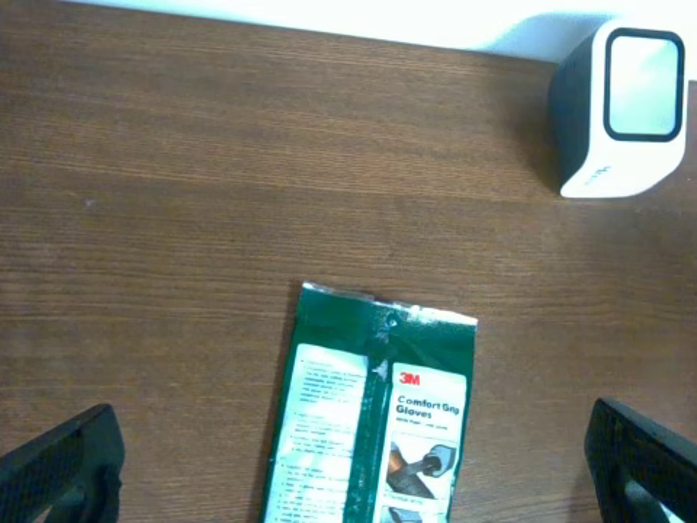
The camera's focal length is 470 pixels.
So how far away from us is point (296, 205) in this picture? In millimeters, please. 370mm, roughly.
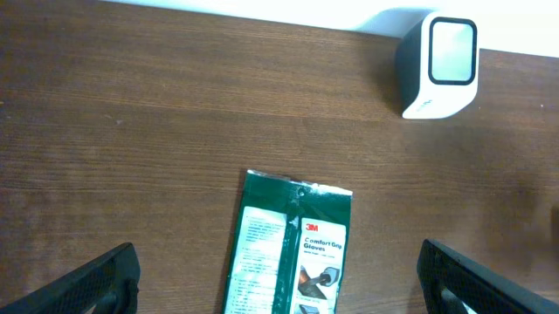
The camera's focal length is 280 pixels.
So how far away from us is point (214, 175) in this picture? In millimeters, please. 345mm, roughly.
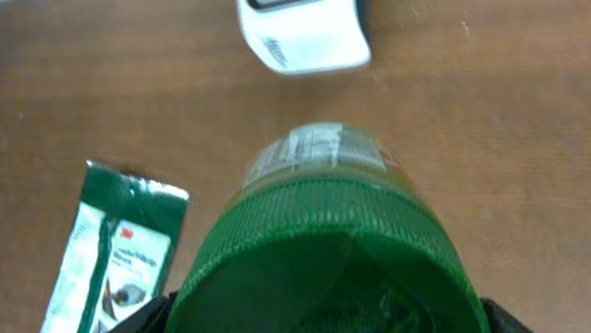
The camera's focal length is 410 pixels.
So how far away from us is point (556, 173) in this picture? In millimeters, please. 251mm, roughly.
